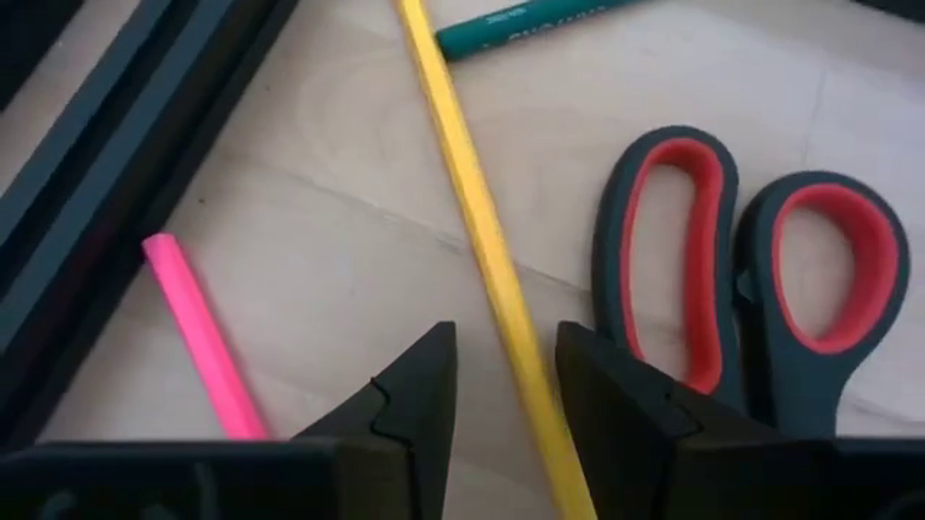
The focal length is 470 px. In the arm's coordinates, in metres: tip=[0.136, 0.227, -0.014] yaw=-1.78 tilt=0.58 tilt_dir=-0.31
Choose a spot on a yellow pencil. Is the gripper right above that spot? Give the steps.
Yellow pencil: at (477, 230)
Going straight down, the gripper lands at: (509, 345)
Gap right in the image ≈ -0.008 m
Gap up in the image ≈ 0.028 m
Image right, in the arm's axes = (cos(yaw), sin(yaw)) = (cos(-1.78), sin(-1.78)) = (-0.208, -0.978)
Image up, in the arm's axes = (-sin(yaw), cos(yaw)) = (0.978, -0.208)
Move = gap right × image right + gap up × image up = -0.008 × (-0.208, -0.978) + 0.028 × (0.978, -0.208) = (0.029, 0.002) m
New position = tip + move = (0.136, 0.227) + (0.029, 0.002) = (0.165, 0.229) m
Distance to move = √(0.029² + 0.002²) = 0.029 m
Lined up (within 0.02 m)? 0.029 ≥ 0.02, so no
